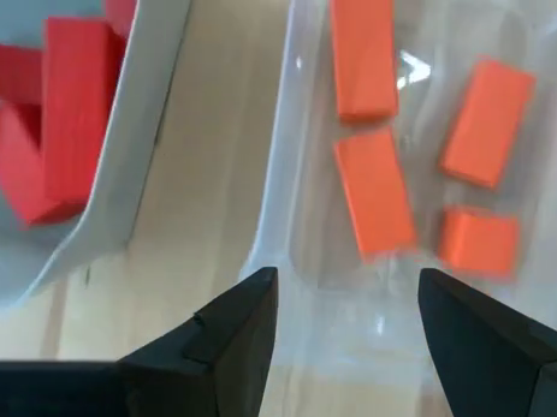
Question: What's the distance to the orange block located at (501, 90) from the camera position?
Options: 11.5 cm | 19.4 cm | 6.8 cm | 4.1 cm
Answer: 19.4 cm

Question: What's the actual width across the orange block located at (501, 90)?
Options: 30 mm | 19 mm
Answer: 30 mm

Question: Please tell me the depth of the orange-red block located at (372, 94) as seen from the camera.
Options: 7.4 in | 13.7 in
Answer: 7.4 in

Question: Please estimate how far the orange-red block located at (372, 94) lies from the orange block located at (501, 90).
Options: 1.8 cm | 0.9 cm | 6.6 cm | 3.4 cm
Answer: 6.6 cm

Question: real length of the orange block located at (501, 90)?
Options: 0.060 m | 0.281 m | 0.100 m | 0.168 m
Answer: 0.060 m

